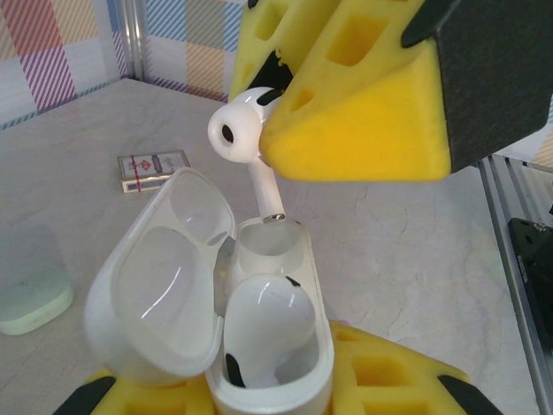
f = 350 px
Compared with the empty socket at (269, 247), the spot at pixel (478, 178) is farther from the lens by 0.481 metres.
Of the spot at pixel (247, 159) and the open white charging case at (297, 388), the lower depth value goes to the open white charging case at (297, 388).
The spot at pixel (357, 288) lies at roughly 0.352 metres from the camera.
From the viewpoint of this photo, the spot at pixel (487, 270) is 0.395 metres away.
